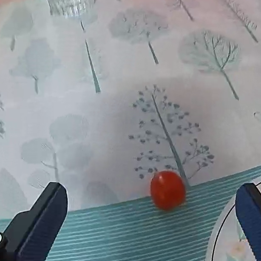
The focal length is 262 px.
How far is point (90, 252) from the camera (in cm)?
21.9
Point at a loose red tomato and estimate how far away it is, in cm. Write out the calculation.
Location: (167, 190)
Opposite edges: (159, 171), (175, 208)
Span in pixels = sqrt((175 - 159)^2 + (208 - 171)^2) = 40 px
Real span: about 3.7 cm
Distance = focal length * real span / span in pixels = 262 * 3.7 / 40 = 24.2 cm
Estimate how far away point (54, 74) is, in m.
0.32
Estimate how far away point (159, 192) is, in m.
0.23
